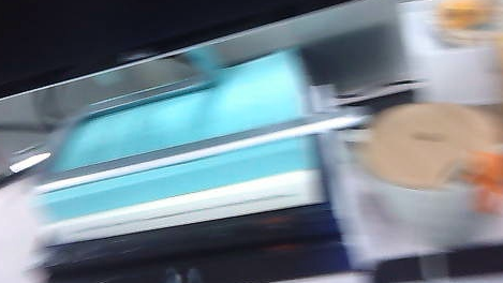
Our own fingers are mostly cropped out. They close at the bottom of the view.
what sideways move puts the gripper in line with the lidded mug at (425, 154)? right 14.9 cm
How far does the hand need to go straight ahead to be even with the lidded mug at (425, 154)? about 22.8 cm
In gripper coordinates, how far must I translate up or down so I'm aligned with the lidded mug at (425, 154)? down 15.3 cm
